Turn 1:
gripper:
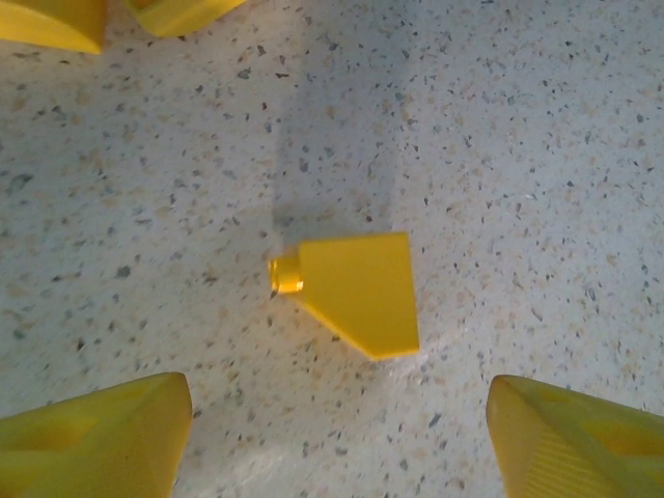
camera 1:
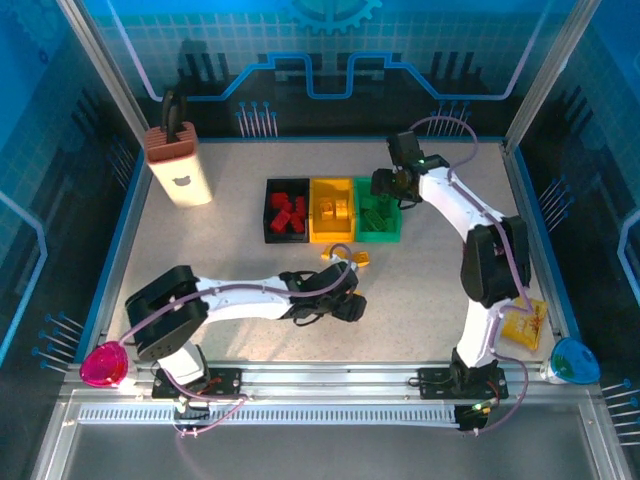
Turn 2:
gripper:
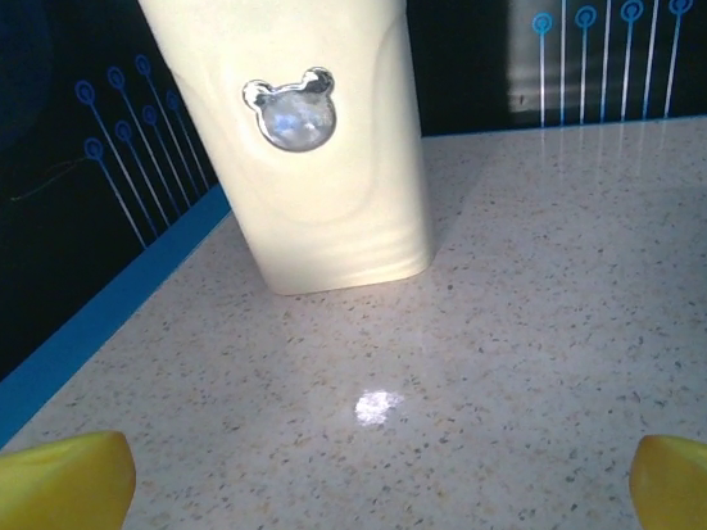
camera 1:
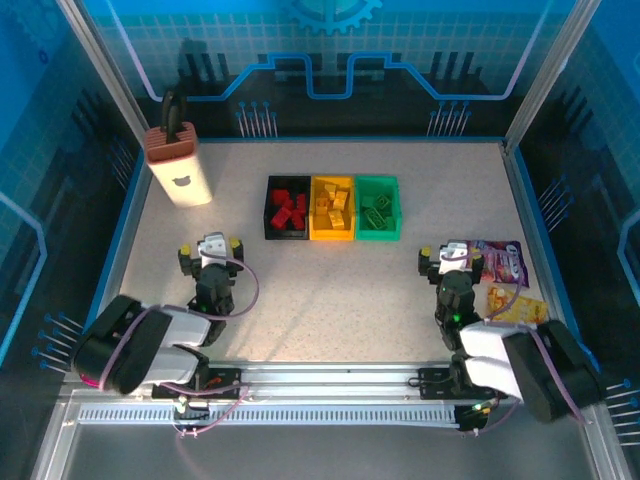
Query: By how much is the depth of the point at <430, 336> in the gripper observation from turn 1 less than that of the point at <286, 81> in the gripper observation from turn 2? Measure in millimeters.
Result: 116
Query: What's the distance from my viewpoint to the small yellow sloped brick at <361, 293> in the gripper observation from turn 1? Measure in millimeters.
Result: 101
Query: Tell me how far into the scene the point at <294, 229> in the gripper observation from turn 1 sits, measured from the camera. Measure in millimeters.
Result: 129
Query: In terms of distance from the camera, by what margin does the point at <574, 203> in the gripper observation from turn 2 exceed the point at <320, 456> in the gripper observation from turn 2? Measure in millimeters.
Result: 128
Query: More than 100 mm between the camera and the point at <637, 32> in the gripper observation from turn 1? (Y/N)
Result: Y
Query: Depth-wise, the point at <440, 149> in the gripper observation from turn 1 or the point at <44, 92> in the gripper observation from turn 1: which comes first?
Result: point at <44, 92> in the gripper observation from turn 1
